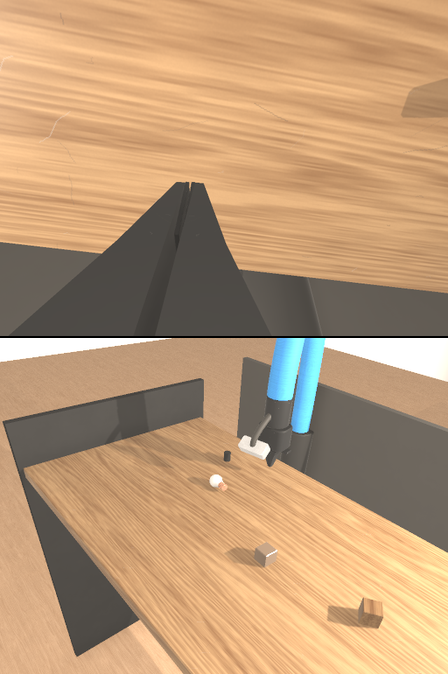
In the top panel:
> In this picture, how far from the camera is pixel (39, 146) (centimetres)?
About 12.1 centimetres from the camera.
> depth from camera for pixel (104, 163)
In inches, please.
Looks like 5.0 inches.
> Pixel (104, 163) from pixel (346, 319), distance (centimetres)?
approx 38.3 centimetres
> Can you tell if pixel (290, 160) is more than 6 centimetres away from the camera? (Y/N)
Y
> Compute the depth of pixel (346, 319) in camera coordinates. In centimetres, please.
37.1 centimetres or so.
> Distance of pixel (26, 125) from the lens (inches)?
Close to 4.5 inches.
